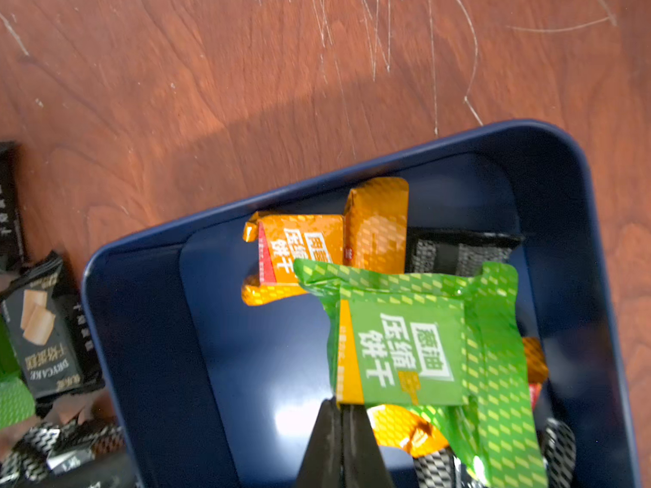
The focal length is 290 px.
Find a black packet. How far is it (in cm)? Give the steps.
Position in the image: (50, 335)
Opposite edges: (27, 270), (71, 392)
Span in the image = √((71 − 27)² + (392 − 270)²) = 130 px
Real span ≈ 7.8 cm
Depth = focal length × real span / span in the image = 290 × 7.8 / 130 = 17.4 cm
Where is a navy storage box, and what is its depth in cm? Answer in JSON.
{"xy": [216, 367], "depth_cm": 17.5}
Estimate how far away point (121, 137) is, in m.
0.169
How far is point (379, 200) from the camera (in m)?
0.132
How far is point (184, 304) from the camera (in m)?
0.171
